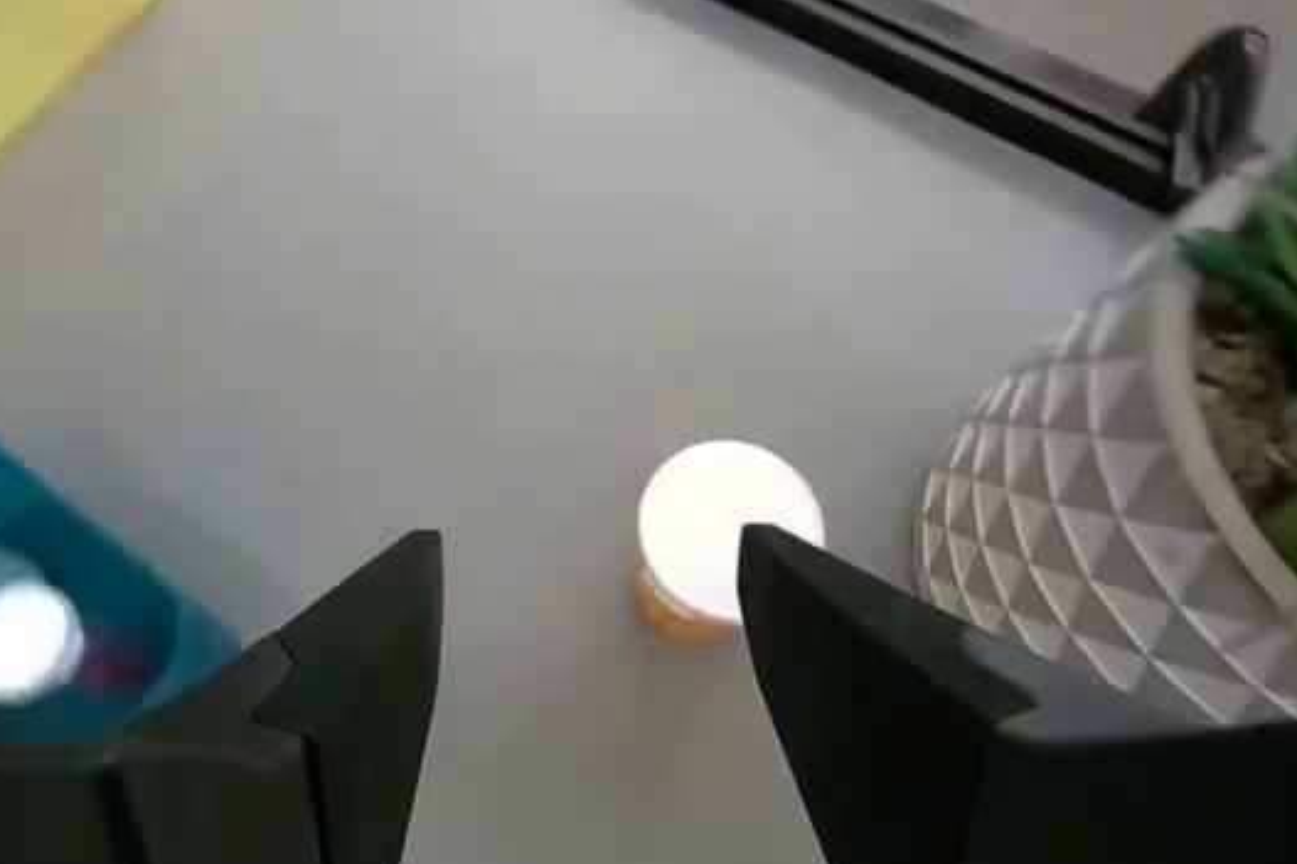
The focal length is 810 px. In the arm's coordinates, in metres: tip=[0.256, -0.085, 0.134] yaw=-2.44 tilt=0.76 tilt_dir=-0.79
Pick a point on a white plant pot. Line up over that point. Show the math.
White plant pot: at (1091, 550)
Going straight down, the gripper lands at: (602, 679)
Error right in the image: about 0.095 m
Error up in the image: about 0.015 m
Image right, in the arm's axes = (cos(yaw), sin(yaw)) = (cos(-2.44), sin(-2.44)) = (-0.764, -0.645)
Image up, in the arm's axes = (-sin(yaw), cos(yaw)) = (0.645, -0.764)
Move = error right * image right + error up * image up = 0.095 * (-0.764, -0.645) + 0.015 * (0.645, -0.764) = (-0.063, -0.073) m
New position = tip + move = (0.256, -0.085) + (-0.063, -0.073) = (0.193, -0.158) m
Distance to move = sqrt((-0.063)^2 + (-0.073)^2) = 0.096 m
Lined up already (within 0.02 m)? 0.096 >= 0.02, so no
